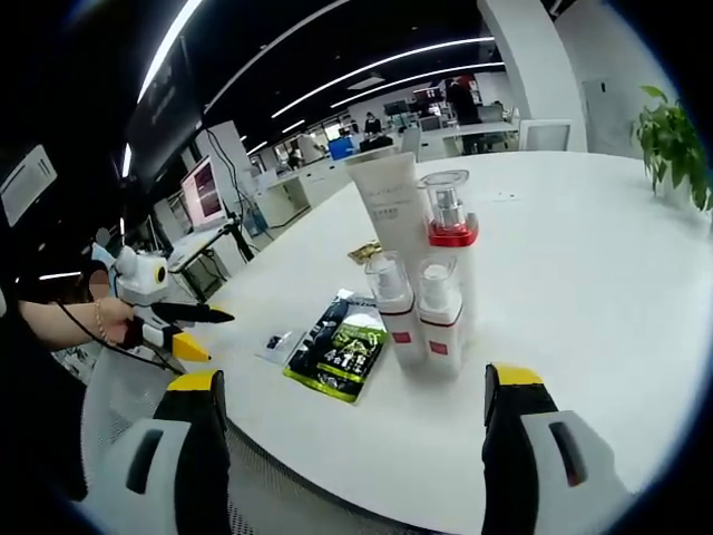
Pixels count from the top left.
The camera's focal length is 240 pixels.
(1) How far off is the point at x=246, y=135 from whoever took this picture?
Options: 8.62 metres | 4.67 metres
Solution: 4.67 metres
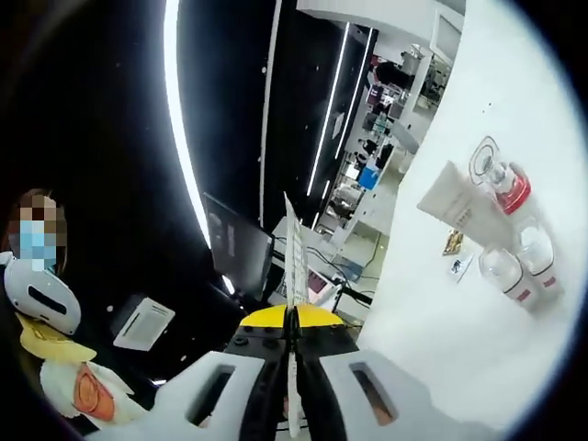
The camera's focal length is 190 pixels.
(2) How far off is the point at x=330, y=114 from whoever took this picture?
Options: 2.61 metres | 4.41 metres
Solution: 4.41 metres
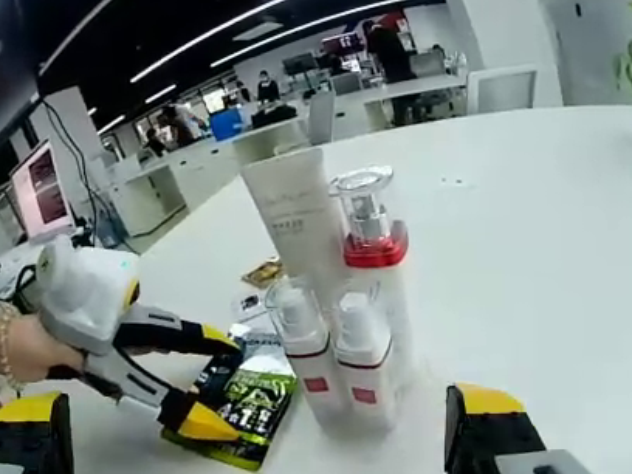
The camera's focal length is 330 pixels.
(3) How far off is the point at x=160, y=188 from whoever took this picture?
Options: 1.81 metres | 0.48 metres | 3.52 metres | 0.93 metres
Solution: 3.52 metres
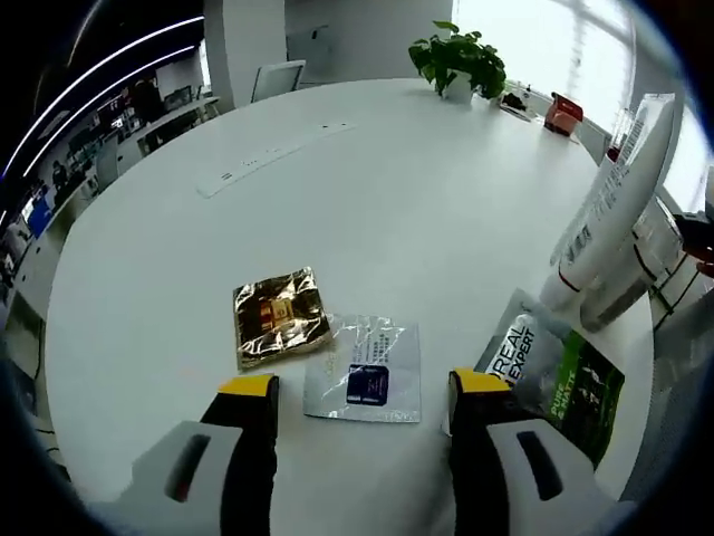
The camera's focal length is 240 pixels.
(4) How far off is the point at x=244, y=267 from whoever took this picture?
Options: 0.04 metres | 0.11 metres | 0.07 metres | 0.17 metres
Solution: 0.17 metres
